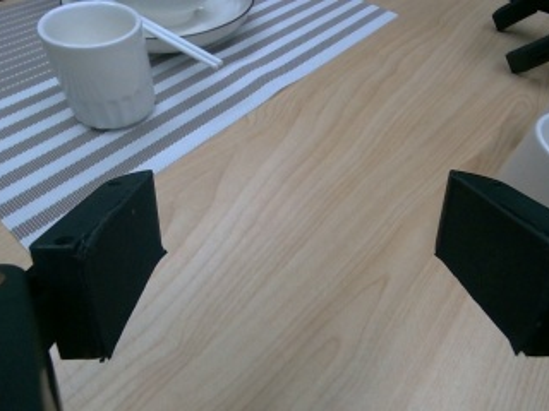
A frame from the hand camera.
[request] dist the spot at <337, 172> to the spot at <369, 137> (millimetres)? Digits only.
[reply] 50
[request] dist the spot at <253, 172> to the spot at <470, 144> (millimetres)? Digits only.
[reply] 179
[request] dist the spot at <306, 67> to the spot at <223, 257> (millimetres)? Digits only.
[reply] 218
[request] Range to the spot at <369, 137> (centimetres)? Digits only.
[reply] 29.4
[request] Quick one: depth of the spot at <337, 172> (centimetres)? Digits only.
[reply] 26.7
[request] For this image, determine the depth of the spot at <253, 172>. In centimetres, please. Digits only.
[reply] 26.2
